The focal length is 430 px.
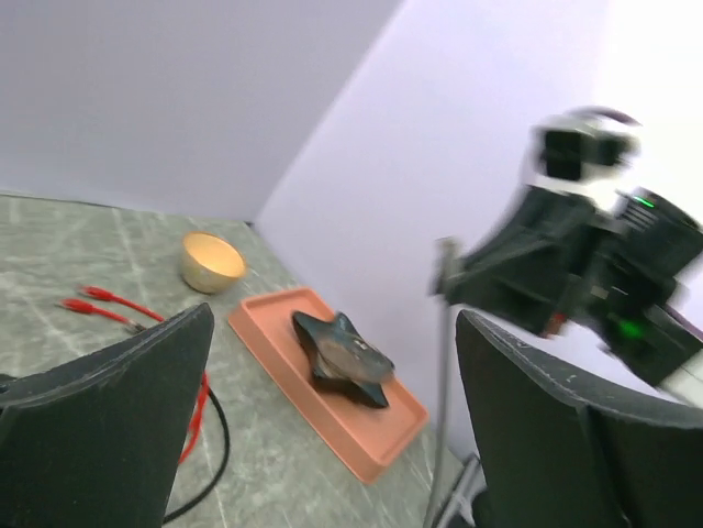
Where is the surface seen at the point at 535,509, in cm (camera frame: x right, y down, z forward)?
(3.7, 4.8, 8.4)

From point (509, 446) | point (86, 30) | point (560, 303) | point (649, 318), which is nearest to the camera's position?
point (509, 446)

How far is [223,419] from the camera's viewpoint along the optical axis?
0.529m

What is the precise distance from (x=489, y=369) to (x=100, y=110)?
27.25 inches

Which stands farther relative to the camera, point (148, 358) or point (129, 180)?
point (129, 180)

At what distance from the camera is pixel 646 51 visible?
673mm

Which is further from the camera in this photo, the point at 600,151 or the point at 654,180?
the point at 654,180

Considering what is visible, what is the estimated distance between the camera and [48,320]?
0.487 m

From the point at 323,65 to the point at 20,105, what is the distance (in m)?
0.514

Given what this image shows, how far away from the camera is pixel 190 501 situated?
0.428 meters

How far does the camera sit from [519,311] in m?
0.297

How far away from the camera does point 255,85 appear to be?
0.768m

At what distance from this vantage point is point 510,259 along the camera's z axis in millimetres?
282

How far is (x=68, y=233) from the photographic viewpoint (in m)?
0.616

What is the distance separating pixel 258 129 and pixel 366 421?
22.95 inches

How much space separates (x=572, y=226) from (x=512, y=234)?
1.54 inches

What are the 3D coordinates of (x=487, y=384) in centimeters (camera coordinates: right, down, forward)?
(3.6, 3.1, 11.4)

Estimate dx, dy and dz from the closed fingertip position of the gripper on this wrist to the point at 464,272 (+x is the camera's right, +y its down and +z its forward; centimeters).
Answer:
(7.8, -1.4, 12.4)

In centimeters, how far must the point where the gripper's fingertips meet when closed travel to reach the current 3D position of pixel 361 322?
78.8

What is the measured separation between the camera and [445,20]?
0.824m

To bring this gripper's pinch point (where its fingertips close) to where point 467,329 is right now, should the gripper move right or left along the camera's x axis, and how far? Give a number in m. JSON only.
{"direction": "right", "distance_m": 0.042}

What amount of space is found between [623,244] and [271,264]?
2.335 feet

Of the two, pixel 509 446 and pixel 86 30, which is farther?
pixel 86 30

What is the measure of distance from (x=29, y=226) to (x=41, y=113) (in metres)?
0.151

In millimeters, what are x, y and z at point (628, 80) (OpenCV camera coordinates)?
(451, -300, 687)

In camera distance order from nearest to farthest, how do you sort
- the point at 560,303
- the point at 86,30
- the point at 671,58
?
1. the point at 560,303
2. the point at 86,30
3. the point at 671,58

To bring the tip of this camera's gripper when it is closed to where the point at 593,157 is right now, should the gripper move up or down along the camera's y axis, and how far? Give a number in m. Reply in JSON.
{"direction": "up", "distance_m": 0.097}
